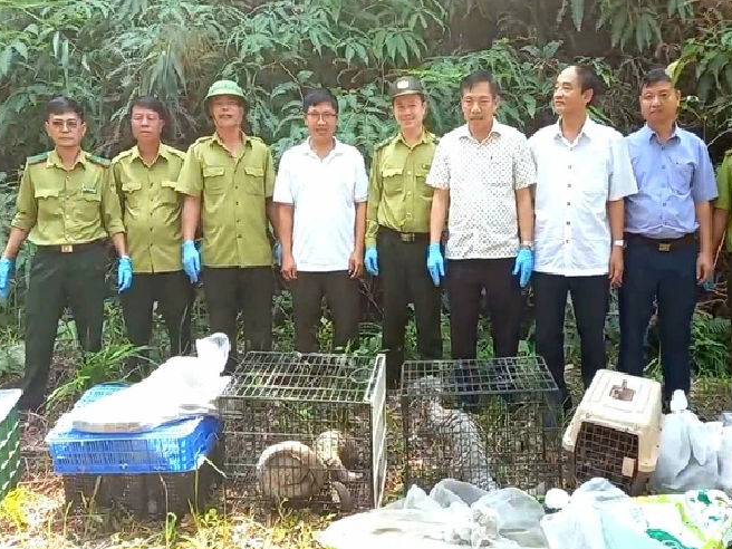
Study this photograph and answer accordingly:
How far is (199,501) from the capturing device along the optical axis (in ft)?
10.7

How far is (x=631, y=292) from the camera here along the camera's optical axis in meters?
4.10

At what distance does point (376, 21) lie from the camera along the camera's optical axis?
234 inches

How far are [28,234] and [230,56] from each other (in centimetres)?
212

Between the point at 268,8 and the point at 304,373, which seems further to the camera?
the point at 268,8

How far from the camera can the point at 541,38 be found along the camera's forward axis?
6.17 metres

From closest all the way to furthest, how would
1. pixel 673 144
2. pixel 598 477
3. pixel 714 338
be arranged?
pixel 598 477, pixel 673 144, pixel 714 338

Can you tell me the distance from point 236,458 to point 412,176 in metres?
1.86

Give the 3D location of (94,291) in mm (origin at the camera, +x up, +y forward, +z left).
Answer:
(-99, 4372, 1550)

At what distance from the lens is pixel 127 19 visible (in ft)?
19.5

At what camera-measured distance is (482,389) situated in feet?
11.3

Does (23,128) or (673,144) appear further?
(23,128)

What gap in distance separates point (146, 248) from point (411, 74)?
2371 millimetres

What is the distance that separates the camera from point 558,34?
6.18m

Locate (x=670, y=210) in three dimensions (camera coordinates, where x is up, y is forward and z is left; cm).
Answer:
(33, 400, -158)

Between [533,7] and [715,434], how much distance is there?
404 centimetres

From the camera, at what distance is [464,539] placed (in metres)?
2.73

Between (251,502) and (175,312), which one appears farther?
(175,312)

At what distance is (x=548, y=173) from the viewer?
404 centimetres

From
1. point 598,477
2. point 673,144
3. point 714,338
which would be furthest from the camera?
point 714,338

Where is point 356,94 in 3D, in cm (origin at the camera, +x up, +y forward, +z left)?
(133, 567, 7)

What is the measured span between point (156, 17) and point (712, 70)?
13.6ft

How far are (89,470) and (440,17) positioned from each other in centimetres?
450
